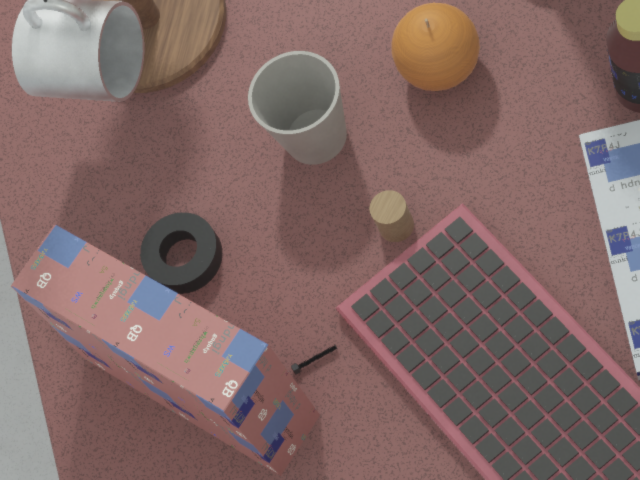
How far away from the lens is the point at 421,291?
4.469ft

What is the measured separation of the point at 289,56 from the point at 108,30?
0.505ft

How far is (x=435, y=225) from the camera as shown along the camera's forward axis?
1387 mm

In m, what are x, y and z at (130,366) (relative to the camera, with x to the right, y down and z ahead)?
(-0.138, 0.092, 1.289)

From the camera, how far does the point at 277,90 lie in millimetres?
1429

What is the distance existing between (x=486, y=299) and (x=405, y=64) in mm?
204

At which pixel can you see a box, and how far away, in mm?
(168,348), 1234 mm

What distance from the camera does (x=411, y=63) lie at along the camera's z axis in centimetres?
140.4

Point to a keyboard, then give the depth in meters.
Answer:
[498,360], 1.328 meters

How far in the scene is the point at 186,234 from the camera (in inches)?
56.57

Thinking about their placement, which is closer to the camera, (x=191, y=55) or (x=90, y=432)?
(x=90, y=432)

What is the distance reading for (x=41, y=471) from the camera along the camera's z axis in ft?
7.057

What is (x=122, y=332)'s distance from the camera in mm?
1248

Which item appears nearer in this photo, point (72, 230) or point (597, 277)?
point (597, 277)

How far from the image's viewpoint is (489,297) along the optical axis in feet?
4.420

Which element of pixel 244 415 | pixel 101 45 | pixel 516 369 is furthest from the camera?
pixel 101 45

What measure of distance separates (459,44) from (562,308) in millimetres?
228

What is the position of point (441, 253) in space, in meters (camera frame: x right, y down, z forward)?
(0.094, 0.010, 1.371)

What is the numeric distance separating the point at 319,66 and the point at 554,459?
364 mm
